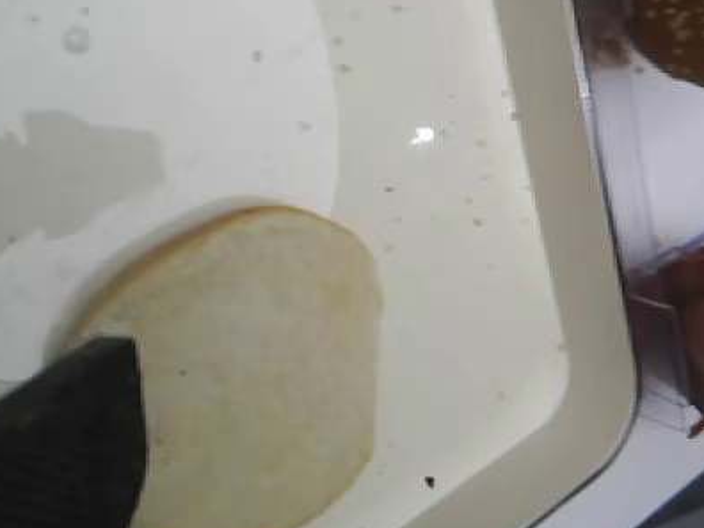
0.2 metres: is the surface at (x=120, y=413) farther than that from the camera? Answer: No
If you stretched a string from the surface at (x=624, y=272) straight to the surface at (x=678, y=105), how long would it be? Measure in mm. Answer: About 73 millimetres
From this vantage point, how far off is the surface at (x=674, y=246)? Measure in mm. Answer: About 316 millimetres
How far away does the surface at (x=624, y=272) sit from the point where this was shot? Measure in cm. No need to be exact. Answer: About 27 centimetres
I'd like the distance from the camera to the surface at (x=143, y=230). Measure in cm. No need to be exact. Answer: About 22 centimetres
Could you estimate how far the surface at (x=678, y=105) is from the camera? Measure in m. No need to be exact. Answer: About 0.30 metres
